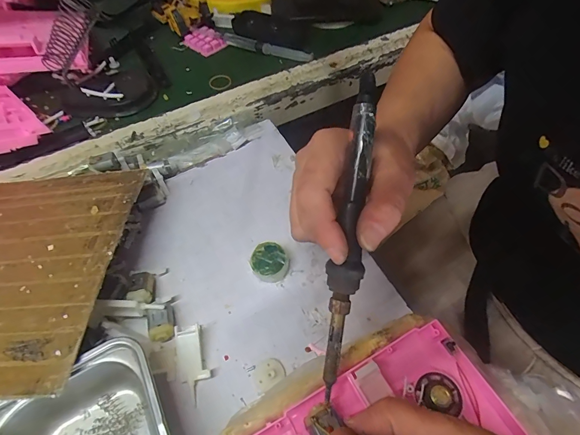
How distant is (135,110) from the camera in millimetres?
428

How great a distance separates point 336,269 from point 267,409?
10.2 cm

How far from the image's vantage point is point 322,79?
44.0 cm

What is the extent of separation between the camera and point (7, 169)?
36.8 centimetres

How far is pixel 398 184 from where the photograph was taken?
0.678ft

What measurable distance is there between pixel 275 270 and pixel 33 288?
188mm

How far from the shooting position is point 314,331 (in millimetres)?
278

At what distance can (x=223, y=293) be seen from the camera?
0.30 m

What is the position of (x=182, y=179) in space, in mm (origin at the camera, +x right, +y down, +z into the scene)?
(-117, -42, 373)

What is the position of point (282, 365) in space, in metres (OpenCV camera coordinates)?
(-0.005, 0.115, 0.264)

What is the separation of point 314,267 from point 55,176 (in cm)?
28.9

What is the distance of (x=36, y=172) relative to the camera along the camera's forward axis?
14.35 inches

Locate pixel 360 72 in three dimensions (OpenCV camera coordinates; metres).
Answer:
(0.096, -0.197, 0.463)

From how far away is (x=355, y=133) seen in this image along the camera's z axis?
0.21 metres

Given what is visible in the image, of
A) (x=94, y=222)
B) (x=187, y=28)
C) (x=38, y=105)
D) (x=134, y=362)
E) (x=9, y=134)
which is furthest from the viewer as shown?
(x=187, y=28)

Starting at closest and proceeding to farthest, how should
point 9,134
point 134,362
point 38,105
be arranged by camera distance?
point 134,362 < point 9,134 < point 38,105

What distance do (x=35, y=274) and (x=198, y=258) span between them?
0.13 metres

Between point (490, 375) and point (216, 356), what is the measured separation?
19.7cm

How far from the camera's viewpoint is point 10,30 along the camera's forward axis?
1.463ft

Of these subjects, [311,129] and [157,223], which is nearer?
[157,223]

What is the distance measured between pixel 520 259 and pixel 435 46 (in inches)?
9.00

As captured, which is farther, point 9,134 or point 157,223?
point 9,134
